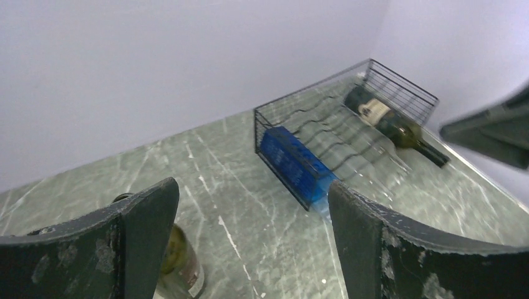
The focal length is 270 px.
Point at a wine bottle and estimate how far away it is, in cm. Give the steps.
Location: (395, 126)
Edges: (351, 90), (444, 165)
Size in the image = √((444 - 351)² + (165 - 90)²) = 119 px
Real size ≈ 29.2 cm
Distance from the camera = focal length · real size / size in the image = 270 · 29.2 / 119 = 66.3 cm
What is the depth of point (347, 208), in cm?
11.6
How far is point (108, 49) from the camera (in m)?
0.505
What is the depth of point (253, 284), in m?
0.479
